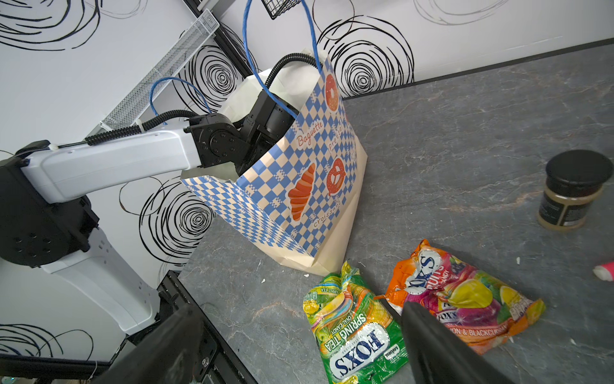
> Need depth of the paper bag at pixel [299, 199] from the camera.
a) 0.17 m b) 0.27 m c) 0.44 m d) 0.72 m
b
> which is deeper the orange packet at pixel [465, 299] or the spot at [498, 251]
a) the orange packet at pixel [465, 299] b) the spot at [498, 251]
b
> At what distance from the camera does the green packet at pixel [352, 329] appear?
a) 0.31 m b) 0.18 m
a
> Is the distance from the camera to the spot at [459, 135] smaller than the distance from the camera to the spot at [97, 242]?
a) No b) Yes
a
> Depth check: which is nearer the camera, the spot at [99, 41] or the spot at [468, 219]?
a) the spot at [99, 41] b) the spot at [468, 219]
b
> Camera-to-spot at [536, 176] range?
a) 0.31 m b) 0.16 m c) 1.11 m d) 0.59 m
a
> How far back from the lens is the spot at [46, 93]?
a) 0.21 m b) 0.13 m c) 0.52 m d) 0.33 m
c
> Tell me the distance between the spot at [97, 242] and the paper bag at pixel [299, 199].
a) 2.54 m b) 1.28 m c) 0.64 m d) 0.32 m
d
